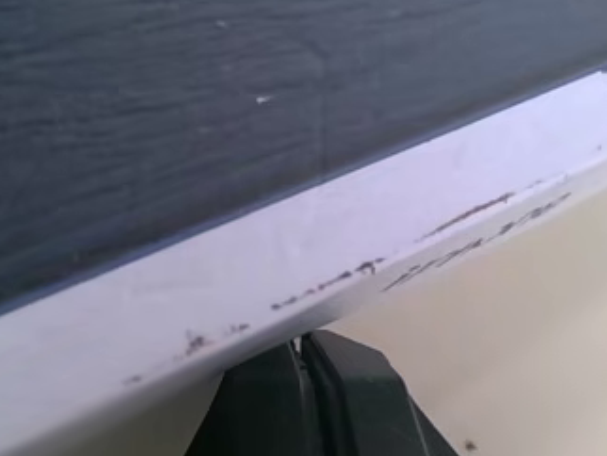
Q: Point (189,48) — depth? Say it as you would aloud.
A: Eight centimetres.
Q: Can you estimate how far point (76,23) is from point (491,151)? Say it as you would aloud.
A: Four centimetres.
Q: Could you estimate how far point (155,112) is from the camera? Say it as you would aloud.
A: Seven centimetres.
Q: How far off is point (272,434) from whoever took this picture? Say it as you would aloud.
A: Seven centimetres.
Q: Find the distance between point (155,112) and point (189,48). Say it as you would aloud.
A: One centimetre.
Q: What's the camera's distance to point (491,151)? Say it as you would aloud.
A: Eight centimetres.
